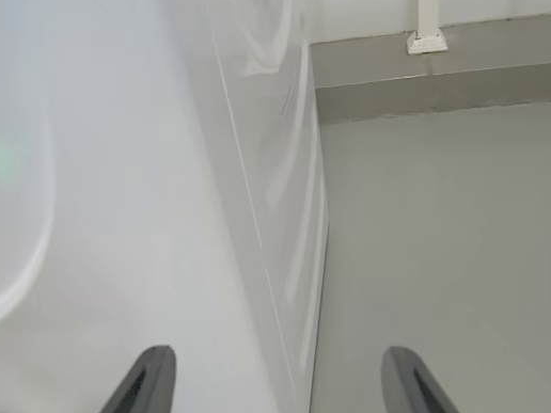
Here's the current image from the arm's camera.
What's the z-distance of the surface at column 509, row 349 from the camera? around 50.4 cm
depth of the surface at column 254, row 5 around 32.7 cm
The surface at column 197, row 155 and the surface at column 479, row 124: which of them is farther from the lens? the surface at column 479, row 124
Give the depth of the surface at column 343, row 124 relative to the camera. around 91.8 cm
Measure how far the surface at column 254, row 5 and the surface at column 348, row 169 are from each other. around 51.4 cm
please estimate depth for the surface at column 414, row 295 around 58.8 cm
How far is the surface at column 348, row 169 from where the picture was taken? around 82.2 cm
